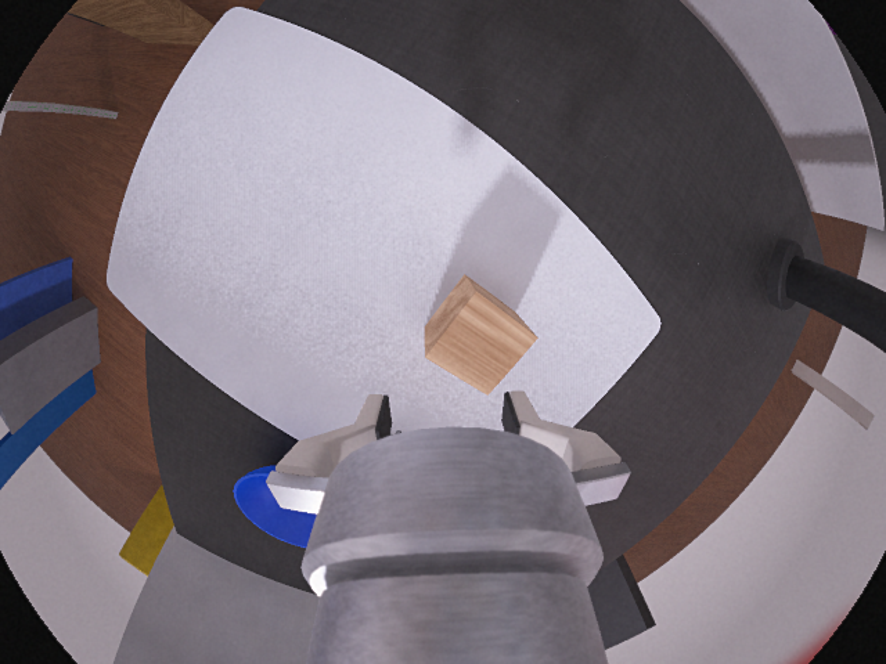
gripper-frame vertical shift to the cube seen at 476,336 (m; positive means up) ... +0.016
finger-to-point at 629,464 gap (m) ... 0.287
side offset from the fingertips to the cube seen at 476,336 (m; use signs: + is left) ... -0.017
